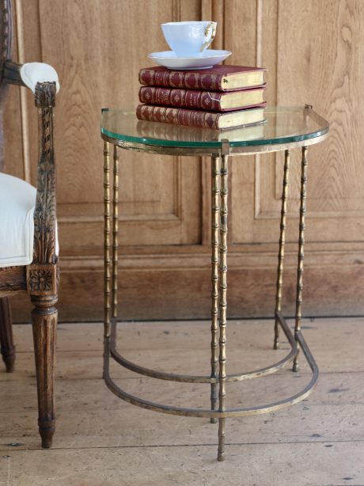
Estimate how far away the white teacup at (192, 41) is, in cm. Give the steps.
Edges: (161, 29), (216, 26)
Real size ≈ 9.9 cm
Apparent size = √((216 - 161)² + (29 - 26)²) = 55 px
Focal length ≈ 1330 px
Depth = focal length × real size / apparent size = 1330 × 9.9 / 55 = 239.4 cm
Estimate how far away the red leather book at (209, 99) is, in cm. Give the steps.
Edges: (139, 98), (264, 99)
Real size ≈ 22.0 cm
Apparent size = √((264 - 139)² + (99 - 98)²) = 125 px
Depth = focal length × real size / apparent size = 1330 × 22.0 / 125 = 234.1 cm
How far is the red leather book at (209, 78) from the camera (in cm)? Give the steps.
Edges: (138, 73), (264, 81)
Real size ≈ 22.3 cm
Apparent size = √((264 - 138)² + (81 - 73)²) = 126 px
Depth = focal length × real size / apparent size = 1330 × 22.3 / 126 = 235.4 cm
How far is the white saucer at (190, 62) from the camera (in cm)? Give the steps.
Edges: (147, 56), (231, 54)
Real size ≈ 14.9 cm
Apparent size = √((231 - 147)² + (56 - 54)²) = 84 px
Depth = focal length × real size / apparent size = 1330 × 14.9 / 84 = 235.9 cm
